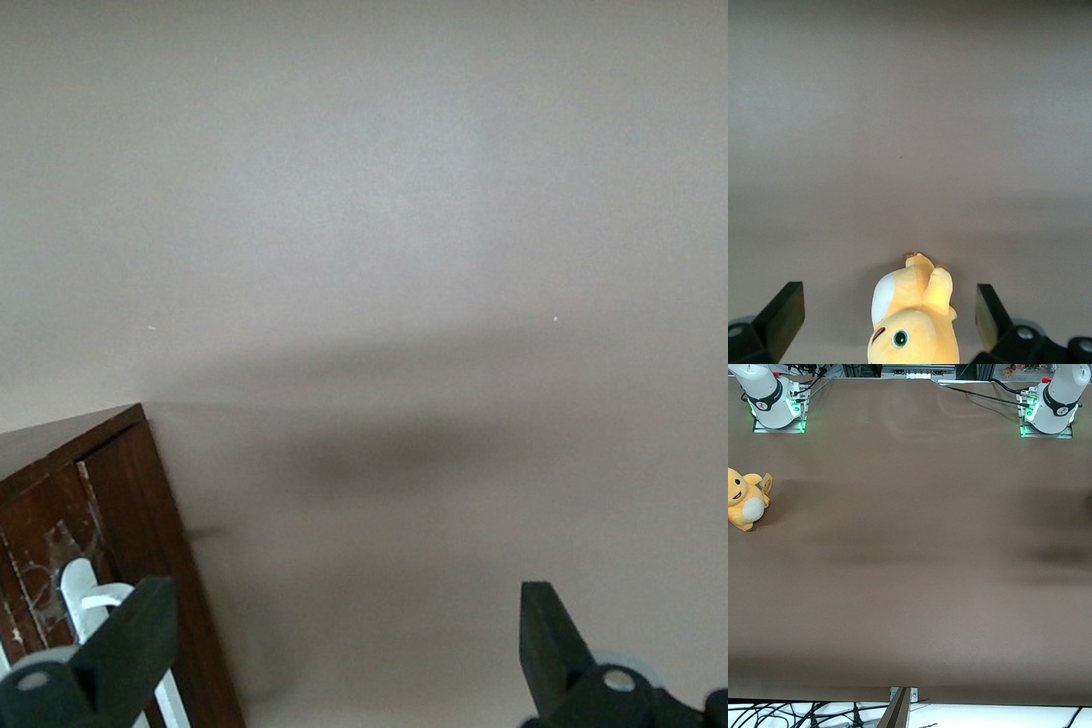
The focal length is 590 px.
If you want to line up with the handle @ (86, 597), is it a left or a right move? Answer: I'd say left.
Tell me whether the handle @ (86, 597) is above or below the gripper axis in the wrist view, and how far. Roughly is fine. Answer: Should be 112 millimeters down.
